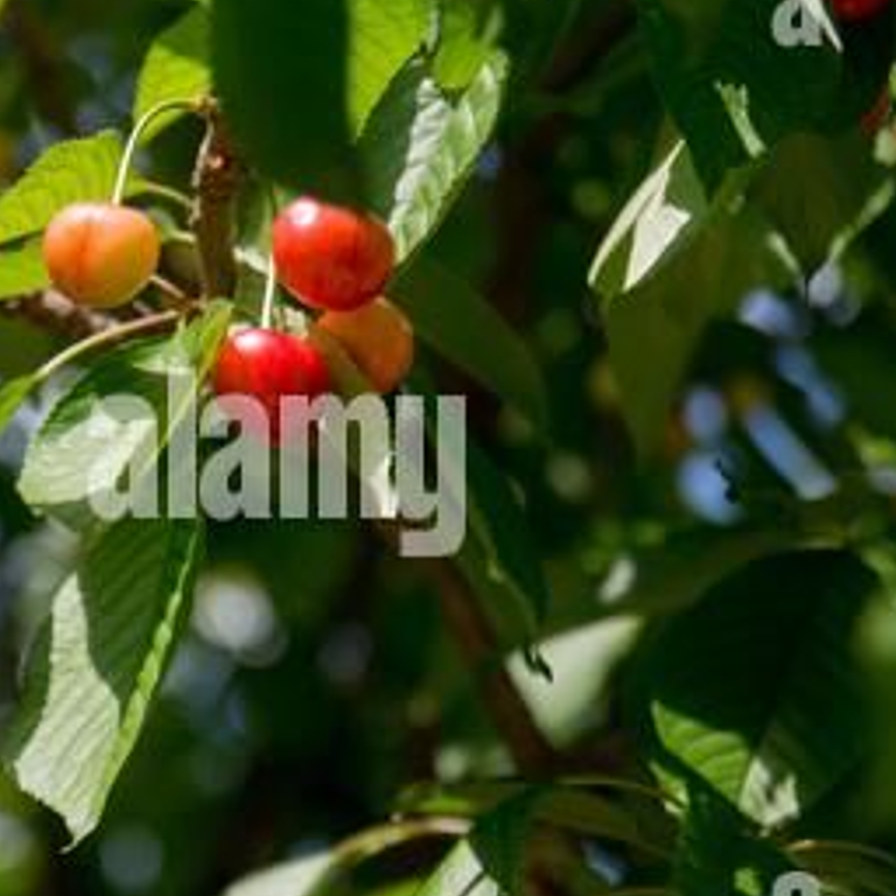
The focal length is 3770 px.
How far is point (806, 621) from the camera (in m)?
0.75
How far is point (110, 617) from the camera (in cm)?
63.2
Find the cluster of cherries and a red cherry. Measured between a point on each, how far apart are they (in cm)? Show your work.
Cluster of cherries: at (257, 351), depth ~ 63.2 cm
Red cherry: at (267, 379), depth ~ 62.9 cm
Difference in the image plane ~ 0.5 cm
Depth difference = 63.2 - 62.9 = 0.3 cm
Total distance = sqrt(difference in the image plane**2 + depth difference**2) = sqrt(0.5**2 + 0.3**2) = 0.6 cm
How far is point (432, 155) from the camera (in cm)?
63.8
